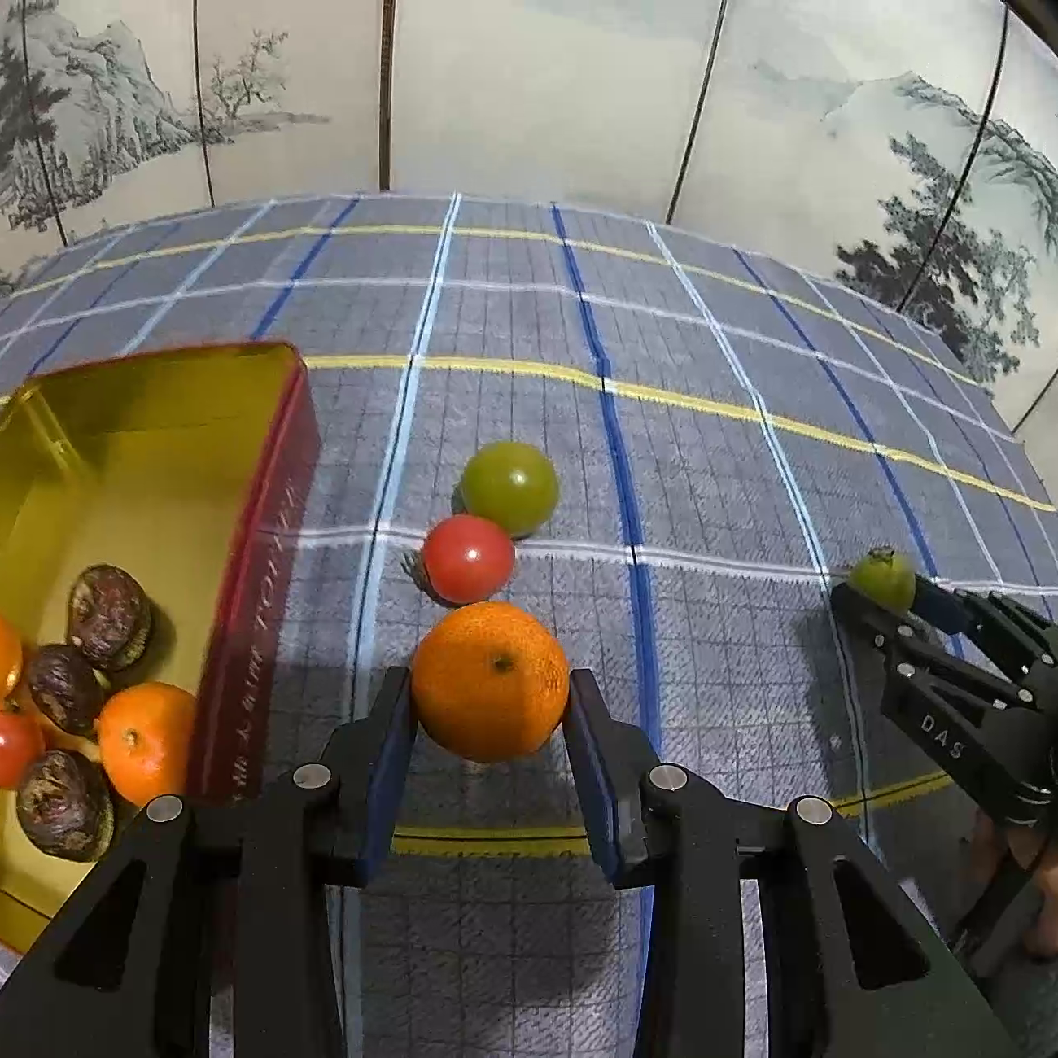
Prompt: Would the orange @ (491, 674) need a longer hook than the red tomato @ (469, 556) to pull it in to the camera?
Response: no

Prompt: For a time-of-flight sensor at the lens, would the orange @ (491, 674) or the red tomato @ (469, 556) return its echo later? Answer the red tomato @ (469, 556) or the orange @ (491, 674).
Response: the red tomato

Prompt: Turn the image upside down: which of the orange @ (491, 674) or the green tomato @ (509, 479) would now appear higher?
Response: the orange

